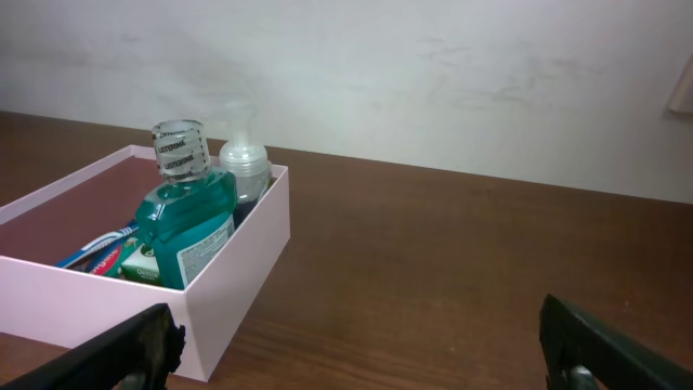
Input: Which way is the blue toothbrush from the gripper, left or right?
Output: Left
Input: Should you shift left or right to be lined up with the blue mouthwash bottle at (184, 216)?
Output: Left
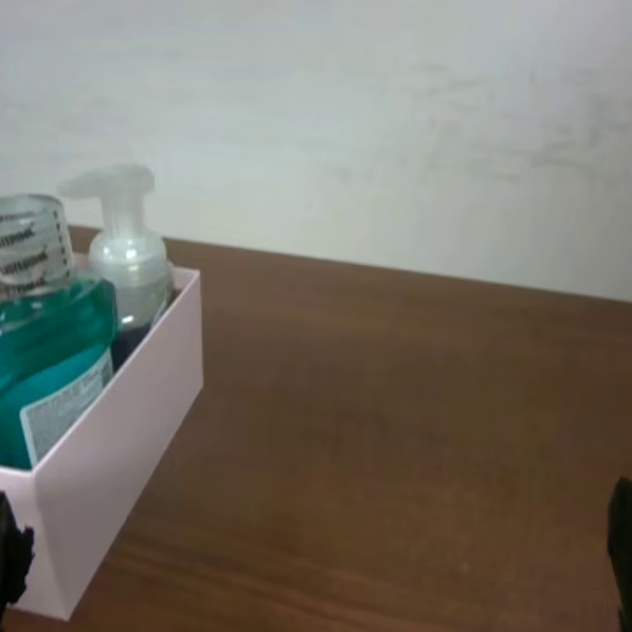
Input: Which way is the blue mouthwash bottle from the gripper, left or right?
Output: Left
